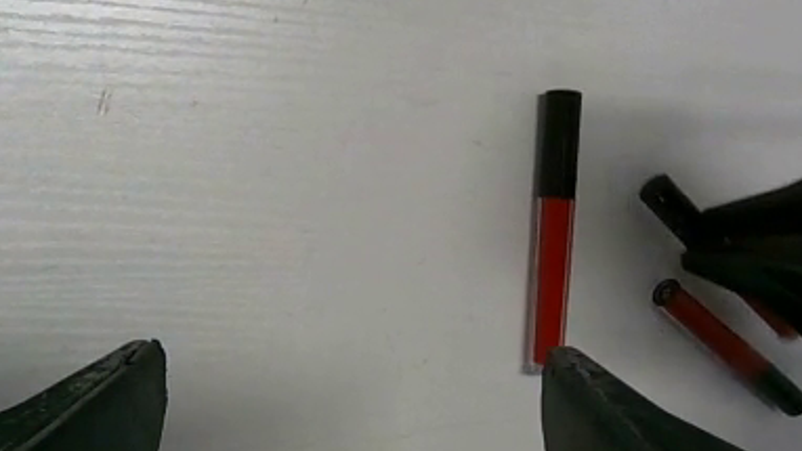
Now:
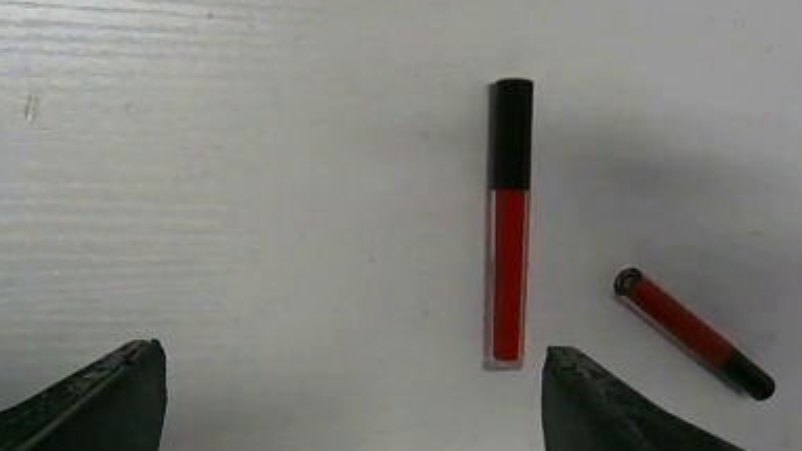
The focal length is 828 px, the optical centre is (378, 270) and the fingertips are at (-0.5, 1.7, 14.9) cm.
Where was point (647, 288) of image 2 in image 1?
[685, 300]
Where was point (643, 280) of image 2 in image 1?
[681, 291]
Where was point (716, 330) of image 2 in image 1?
[752, 344]
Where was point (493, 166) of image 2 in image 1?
[539, 174]
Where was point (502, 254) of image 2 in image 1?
[545, 261]
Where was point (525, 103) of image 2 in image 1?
[573, 114]
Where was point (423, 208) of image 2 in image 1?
[470, 213]
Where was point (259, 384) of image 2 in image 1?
[302, 380]
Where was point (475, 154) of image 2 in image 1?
[523, 162]
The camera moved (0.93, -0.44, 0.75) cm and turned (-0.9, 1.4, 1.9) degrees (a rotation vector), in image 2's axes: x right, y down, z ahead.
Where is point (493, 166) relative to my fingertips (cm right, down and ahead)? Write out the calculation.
Match in image 1: (539, 174)
Lens distortion: small
Without the rotation = (539, 174) rotated by (0.9, -1.4, -1.9) degrees = (515, 156)
Shift in x = 515 - 493 = 22 px
Pixels from centre = 515 - 378 = 137 px
Depth = (focal length × move right - pixels from centre × move ahead) / shift = (828 × 0.93 - 137 × 0.75) / 22 = (770.04 - 102.75) / 22 = 667.29 / 22 = 30.3 cm
Right of the camera = (x - centre x) × depth / focal length = (493 - 378) × 30.3 / 828 = 4.2 cm
Down from the camera = (y - centre y) × depth / focal length = (166 - 270) × 30.3 / 828 = -3.8 cm
Offset = (right, down, depth) - fingertips = (4.2, -3.8, 30.3) - (-0.5, 1.7, 14.9) = (4.7, -5.5, 15.4) cm
If I closed now, would that point be between the fingertips? no
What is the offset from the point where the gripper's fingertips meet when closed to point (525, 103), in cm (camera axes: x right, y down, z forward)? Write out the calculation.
Match in image 1: (573, 114)
Lens distortion: small
Without the rotation = (573, 114) rotated by (0.9, -1.4, -1.9) degrees = (547, 95)
Shift in x = 547 - 525 = 22 px
Pixels from centre = 547 - 378 = 169 px
Depth = (focal length × move right - pixels from centre × move ahead) / shift = (828 × 0.93 - 169 × 0.75) / 22 = (770.04 - 126.75) / 22 = 643.29 / 22 = 29.2 cm
Right of the camera = (x - centre x) × depth / focal length = (525 - 378) × 29.2 / 828 = 5.2 cm
Down from the camera = (y - centre y) × depth / focal length = (103 - 270) × 29.2 / 828 = -5.9 cm
Offset = (right, down, depth) - fingertips = (5.2, -5.9, 29.2) - (-0.5, 1.7, 14.9) = (5.7, -7.6, 14.3) cm
If I closed now, would that point be between the fingertips? no
